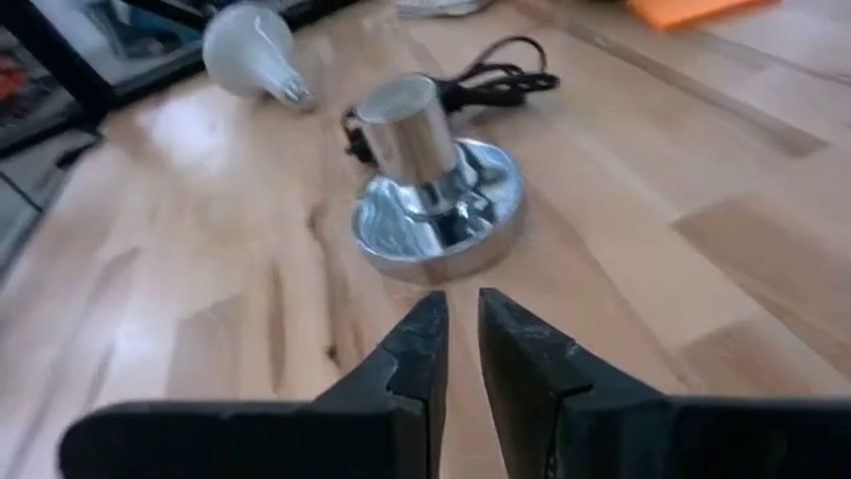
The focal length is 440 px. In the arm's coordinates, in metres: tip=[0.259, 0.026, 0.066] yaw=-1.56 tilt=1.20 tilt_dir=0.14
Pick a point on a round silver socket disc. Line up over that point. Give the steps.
Round silver socket disc: pixel (427, 246)
Spot straight below the gripper: (521, 435)
Offset right in the picture ≈ -0.029 m
Offset up in the picture ≈ 0.090 m
Picture right, in the arm's axes = (cos(yaw), sin(yaw)) = (cos(-1.56), sin(-1.56)) = (0.011, -1.000)
Picture up, in the arm's axes = (-sin(yaw), cos(yaw)) = (1.000, 0.011)
Move = offset right × picture right + offset up × picture up = -0.029 × (0.011, -1.000) + 0.090 × (1.000, 0.011) = (0.090, 0.030) m
New position = tip + move = (0.259, 0.026) + (0.090, 0.030) = (0.349, 0.056) m
Length of the move = √(0.090² + 0.030²) = 0.095 m
Lined up before moving (within 0.02 m)? 0.095 ≥ 0.02, so no
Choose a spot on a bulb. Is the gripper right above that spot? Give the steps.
Bulb: pixel (246, 33)
Spot straight below the gripper: (521, 435)
Offset right in the picture ≈ -0.192 m
Offset up in the picture ≈ 0.378 m
Picture right, in the arm's axes = (cos(yaw), sin(yaw)) = (cos(-1.56), sin(-1.56)) = (0.011, -1.000)
Picture up, in the arm's axes = (-sin(yaw), cos(yaw)) = (1.000, 0.011)
Move = offset right × picture right + offset up × picture up = -0.192 × (0.011, -1.000) + 0.378 × (1.000, 0.011) = (0.376, 0.196) m
New position = tip + move = (0.259, 0.026) + (0.376, 0.196) = (0.635, 0.222) m
Length of the move = √(0.376² + 0.196²) = 0.424 m
Lined up (within 0.02 m)? 0.424 ≥ 0.02, so no
